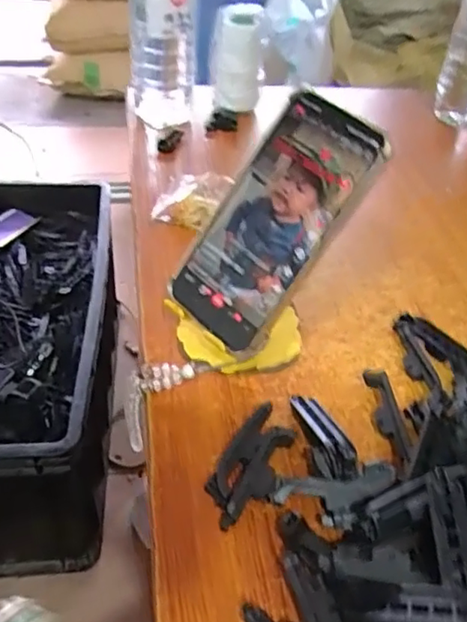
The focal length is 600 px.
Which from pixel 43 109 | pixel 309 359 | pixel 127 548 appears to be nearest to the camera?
pixel 309 359

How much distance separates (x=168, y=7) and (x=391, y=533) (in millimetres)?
548

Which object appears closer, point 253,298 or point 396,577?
point 396,577

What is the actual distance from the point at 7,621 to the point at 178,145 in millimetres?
516

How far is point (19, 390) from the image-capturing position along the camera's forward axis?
0.780 m

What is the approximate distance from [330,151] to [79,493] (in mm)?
1001

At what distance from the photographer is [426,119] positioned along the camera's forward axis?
2.626 feet

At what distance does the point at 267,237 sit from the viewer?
0.385 metres

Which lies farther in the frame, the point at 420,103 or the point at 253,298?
the point at 420,103

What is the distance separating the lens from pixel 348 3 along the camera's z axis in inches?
39.88

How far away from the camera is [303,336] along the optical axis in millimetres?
455

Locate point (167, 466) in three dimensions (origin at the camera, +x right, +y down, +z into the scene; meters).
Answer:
(-0.039, 0.093, 0.361)

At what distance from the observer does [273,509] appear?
345 mm

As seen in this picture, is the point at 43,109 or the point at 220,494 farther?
the point at 43,109

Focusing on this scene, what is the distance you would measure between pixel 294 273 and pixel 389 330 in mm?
128

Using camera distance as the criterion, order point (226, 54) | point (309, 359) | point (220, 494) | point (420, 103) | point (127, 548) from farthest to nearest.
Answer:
point (127, 548) → point (420, 103) → point (226, 54) → point (309, 359) → point (220, 494)

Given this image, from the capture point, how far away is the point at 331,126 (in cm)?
37.1

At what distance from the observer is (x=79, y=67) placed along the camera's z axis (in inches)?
80.21

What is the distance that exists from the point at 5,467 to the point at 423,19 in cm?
102.8

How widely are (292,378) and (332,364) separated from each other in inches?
1.38

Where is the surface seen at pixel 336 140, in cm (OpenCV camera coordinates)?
(6.5, -10.7, 37.1)

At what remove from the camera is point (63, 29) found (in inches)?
81.08

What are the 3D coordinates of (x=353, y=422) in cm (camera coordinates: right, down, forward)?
(8.1, 7.5, 40.2)
